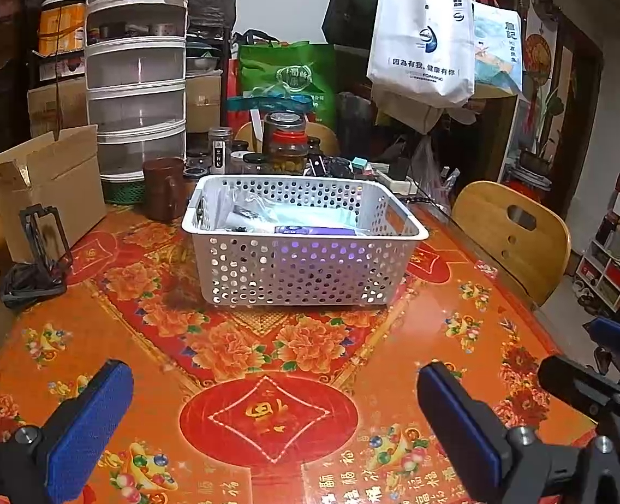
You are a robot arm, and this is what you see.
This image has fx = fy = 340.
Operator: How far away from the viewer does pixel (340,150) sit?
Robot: Roughly 132.9 centimetres from the viewpoint.
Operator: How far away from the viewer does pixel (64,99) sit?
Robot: Roughly 82.6 centimetres from the viewpoint.
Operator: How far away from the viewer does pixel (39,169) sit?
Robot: Roughly 37.9 centimetres from the viewpoint.
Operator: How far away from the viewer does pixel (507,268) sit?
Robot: Roughly 84.3 centimetres from the viewpoint.
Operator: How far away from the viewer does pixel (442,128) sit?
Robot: Roughly 114.4 centimetres from the viewpoint.
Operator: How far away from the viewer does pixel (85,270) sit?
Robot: Roughly 45.6 centimetres from the viewpoint.
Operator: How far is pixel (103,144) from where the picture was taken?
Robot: I'd estimate 59.6 centimetres.
